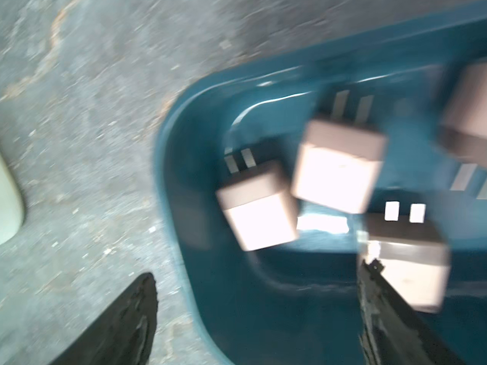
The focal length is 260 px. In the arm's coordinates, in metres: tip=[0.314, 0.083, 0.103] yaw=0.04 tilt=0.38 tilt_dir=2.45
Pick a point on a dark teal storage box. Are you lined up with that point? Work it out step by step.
Dark teal storage box: pixel (178, 149)
Spot straight below the gripper: (286, 215)
Gap right in the picture ~ -0.057 m
Gap up in the picture ~ 0.040 m
Picture right, in the arm's axes = (cos(yaw), sin(yaw)) = (cos(0.04), sin(0.04)) = (0.999, 0.040)
Picture up, in the arm's axes = (-sin(yaw), cos(yaw)) = (-0.040, 0.999)
Move = gap right * picture right + gap up * picture up = -0.057 * (0.999, 0.040) + 0.040 * (-0.040, 0.999) = (-0.059, 0.038) m
Goal = tip + move = (0.314, 0.083) + (-0.059, 0.038) = (0.255, 0.121) m
Distance to move = sqrt((-0.059)**2 + 0.038**2) = 0.070 m
Lined up (within 0.02 m)? 0.070 >= 0.02, so no
